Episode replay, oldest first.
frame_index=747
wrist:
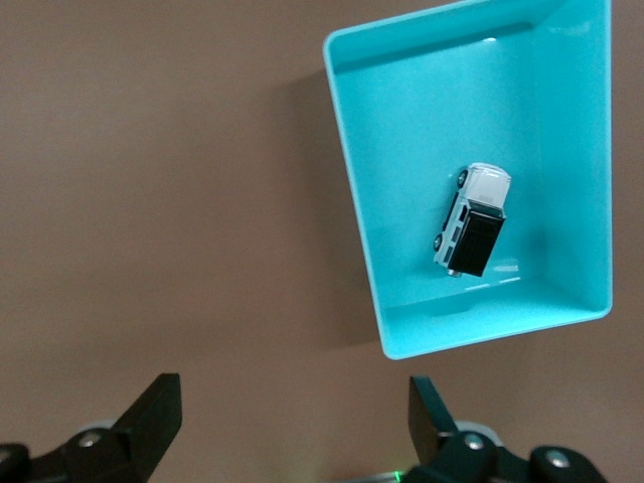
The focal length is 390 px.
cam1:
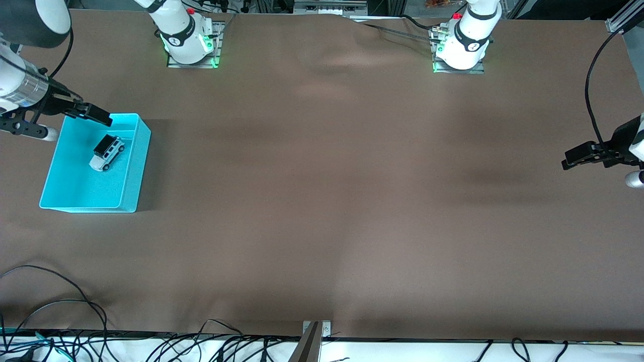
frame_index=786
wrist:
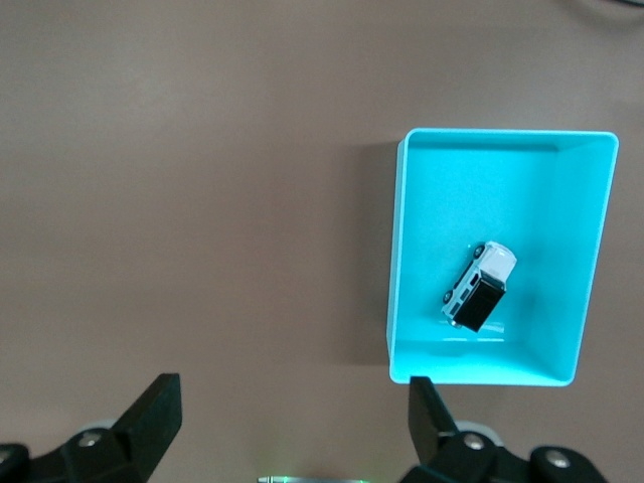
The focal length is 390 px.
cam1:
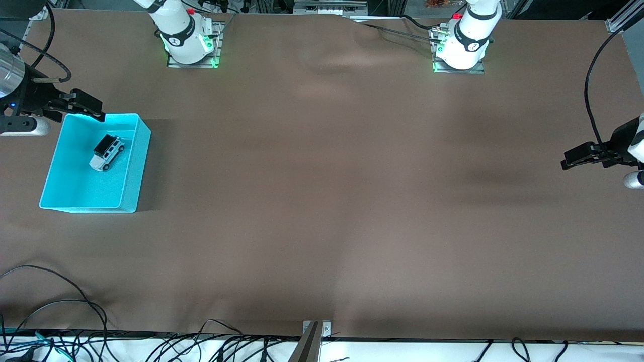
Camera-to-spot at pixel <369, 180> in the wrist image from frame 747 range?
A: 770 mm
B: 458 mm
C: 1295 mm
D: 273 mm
B
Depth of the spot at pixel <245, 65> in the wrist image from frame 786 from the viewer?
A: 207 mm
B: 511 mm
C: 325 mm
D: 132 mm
B
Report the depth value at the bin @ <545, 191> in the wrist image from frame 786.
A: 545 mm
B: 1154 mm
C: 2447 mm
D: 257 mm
A
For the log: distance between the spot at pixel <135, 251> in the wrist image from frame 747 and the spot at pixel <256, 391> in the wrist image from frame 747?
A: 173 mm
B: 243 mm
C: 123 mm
B
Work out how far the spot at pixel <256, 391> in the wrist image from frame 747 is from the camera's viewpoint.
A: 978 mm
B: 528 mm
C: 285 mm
B
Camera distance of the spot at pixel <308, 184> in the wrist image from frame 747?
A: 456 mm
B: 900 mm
A
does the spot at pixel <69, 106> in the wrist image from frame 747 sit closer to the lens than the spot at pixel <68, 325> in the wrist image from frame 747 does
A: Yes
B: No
A
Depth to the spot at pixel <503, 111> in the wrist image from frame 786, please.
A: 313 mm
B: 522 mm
B
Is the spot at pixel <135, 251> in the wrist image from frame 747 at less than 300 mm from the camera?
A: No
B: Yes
A
